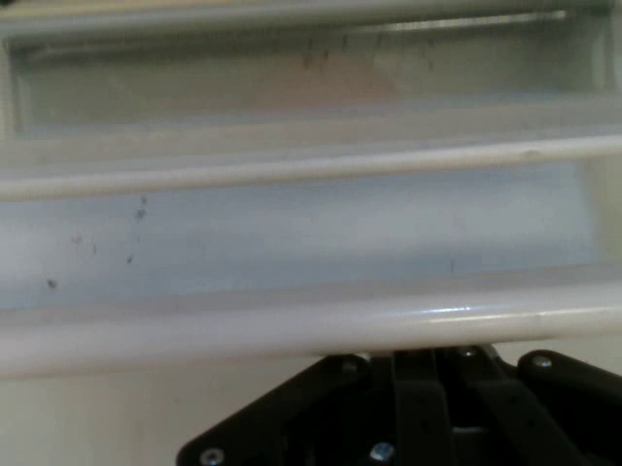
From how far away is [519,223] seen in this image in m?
0.317

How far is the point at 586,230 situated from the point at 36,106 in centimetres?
32.9

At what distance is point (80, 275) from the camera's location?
31.2 cm

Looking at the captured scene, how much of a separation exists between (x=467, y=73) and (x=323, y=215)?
13.4cm

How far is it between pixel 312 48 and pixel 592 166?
18.2cm

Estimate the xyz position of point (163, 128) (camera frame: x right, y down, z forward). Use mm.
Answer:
(-91, -64, 362)

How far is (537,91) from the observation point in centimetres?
36.4

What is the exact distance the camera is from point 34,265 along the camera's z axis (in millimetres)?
315

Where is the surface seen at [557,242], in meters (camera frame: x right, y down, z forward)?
(0.129, 0.005, 0.311)

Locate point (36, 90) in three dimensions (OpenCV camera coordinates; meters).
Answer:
(-0.172, -0.089, 0.370)

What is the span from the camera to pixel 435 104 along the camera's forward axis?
0.363 m

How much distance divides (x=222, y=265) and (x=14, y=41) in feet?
0.642

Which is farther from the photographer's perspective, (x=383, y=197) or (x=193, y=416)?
(x=383, y=197)

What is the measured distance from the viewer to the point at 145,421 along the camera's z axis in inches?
10.47

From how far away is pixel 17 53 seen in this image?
0.368m

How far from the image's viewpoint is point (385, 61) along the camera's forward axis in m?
0.372

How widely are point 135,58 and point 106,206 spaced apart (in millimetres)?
104

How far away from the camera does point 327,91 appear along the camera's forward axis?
1.207 ft

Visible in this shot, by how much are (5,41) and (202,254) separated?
186 millimetres

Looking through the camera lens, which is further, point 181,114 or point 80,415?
point 181,114
